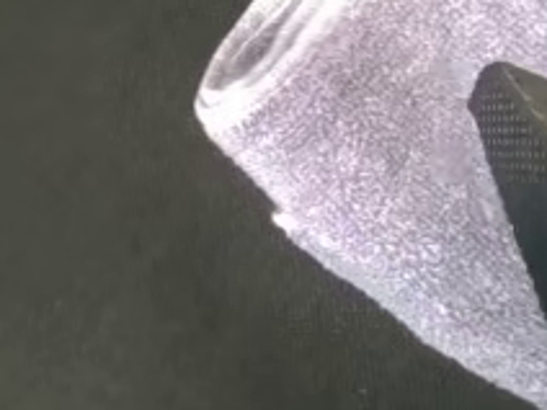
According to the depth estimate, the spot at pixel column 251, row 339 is 10 inches from the camera.
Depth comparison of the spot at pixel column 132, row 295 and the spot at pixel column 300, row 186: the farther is the spot at pixel column 132, row 295.
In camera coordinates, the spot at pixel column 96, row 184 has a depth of 10 inches.
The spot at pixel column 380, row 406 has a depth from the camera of 10 inches.
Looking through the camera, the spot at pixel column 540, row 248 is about 5 inches away.
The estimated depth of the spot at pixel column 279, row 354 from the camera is 10 inches.
